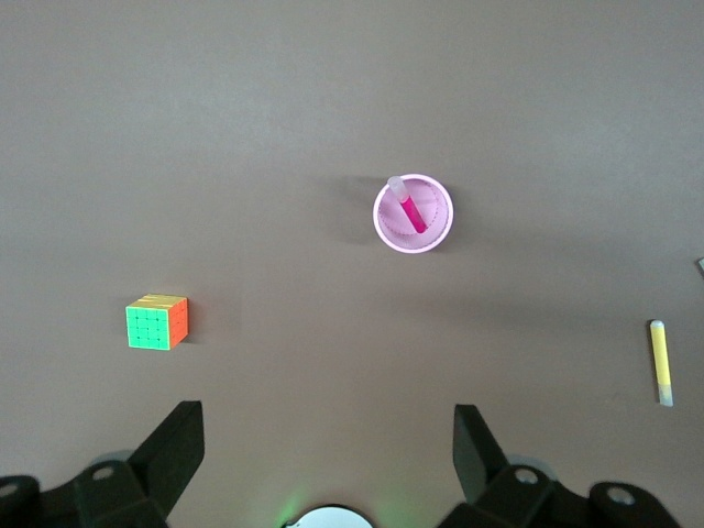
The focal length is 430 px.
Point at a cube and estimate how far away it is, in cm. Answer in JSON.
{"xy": [157, 322], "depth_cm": 57.0}
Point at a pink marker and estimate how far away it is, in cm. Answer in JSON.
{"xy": [407, 208], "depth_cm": 50.2}
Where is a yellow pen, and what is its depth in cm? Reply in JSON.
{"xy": [658, 362], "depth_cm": 59.6}
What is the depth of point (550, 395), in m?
0.624
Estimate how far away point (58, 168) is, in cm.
58.9
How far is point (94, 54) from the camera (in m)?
0.551
